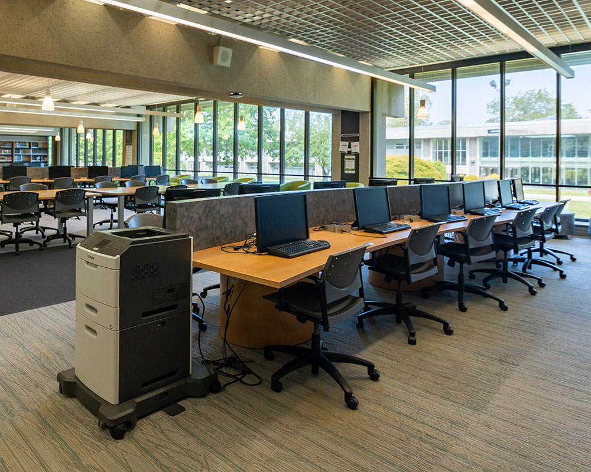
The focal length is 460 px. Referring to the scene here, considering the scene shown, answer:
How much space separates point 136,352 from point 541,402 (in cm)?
226

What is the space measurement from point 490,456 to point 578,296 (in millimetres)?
3234

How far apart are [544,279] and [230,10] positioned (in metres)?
5.12

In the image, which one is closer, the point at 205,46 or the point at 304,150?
the point at 205,46

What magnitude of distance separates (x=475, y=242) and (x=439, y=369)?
5.48 ft

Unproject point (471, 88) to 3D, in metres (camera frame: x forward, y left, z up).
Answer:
(8.92, -3.40, 2.84)

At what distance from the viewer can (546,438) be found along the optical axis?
2.29 metres

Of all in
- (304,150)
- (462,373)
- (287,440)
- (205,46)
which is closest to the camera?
(287,440)

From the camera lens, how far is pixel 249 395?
8.81 feet

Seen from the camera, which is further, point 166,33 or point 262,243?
point 166,33

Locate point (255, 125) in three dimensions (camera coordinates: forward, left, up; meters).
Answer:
(11.92, 1.03, 2.86)

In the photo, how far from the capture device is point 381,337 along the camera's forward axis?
3.59 meters

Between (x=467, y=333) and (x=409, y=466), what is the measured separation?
6.11 feet

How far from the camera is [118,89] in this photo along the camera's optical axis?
11492mm

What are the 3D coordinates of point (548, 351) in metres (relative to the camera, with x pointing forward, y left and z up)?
(3.34, -1.83, -0.84)

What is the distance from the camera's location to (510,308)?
436cm

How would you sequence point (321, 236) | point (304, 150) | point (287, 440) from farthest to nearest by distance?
point (304, 150) → point (321, 236) → point (287, 440)

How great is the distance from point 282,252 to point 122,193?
19.5 feet

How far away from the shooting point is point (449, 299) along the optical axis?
4.64 m

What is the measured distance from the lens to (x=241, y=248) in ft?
10.6

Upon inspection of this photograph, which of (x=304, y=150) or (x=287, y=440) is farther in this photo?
(x=304, y=150)

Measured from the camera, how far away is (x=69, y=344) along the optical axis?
334 cm

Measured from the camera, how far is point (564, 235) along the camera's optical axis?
801cm
